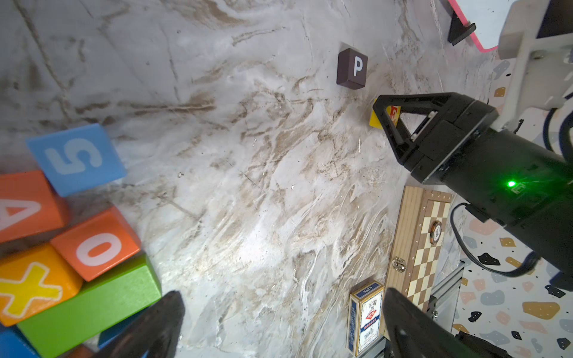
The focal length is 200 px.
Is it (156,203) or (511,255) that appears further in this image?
(511,255)

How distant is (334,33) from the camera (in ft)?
0.676

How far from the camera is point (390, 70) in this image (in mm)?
265

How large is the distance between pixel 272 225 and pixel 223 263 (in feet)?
0.181

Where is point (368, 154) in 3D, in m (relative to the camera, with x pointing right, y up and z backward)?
(0.112, 0.040, -0.266)

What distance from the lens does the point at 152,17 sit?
0.412 ft

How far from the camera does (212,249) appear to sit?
0.554ft

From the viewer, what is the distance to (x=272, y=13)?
0.167 m

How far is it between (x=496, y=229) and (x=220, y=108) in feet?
2.496

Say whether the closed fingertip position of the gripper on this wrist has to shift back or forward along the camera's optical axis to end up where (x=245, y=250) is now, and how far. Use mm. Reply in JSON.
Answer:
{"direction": "forward", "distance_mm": 91}

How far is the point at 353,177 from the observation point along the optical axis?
256 mm

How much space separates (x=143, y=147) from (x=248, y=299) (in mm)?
154

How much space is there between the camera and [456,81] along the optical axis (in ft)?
1.248

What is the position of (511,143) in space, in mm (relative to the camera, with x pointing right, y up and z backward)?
(171, 30, -150)

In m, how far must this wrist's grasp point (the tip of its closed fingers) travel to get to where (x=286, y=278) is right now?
0.132

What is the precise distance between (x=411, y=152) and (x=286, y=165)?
11.5cm

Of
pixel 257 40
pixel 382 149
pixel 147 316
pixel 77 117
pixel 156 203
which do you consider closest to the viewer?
pixel 147 316

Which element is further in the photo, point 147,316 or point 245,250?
point 245,250

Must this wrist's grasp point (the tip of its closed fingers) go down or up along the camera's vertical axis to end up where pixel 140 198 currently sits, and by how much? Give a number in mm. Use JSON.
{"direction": "up", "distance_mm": 43}

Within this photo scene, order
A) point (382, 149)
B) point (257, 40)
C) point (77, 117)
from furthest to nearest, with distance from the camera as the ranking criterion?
point (382, 149) > point (257, 40) > point (77, 117)

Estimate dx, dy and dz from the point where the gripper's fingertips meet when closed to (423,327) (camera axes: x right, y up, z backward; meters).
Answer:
(0.048, 0.005, 0.026)

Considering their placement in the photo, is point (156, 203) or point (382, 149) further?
point (382, 149)

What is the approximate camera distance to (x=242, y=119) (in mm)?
166

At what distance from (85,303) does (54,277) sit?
0.073 feet

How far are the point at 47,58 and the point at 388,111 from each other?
0.914 feet

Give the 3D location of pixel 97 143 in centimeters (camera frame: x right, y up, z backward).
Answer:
(-10.1, 2.2, -10.9)

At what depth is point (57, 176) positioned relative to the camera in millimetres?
103
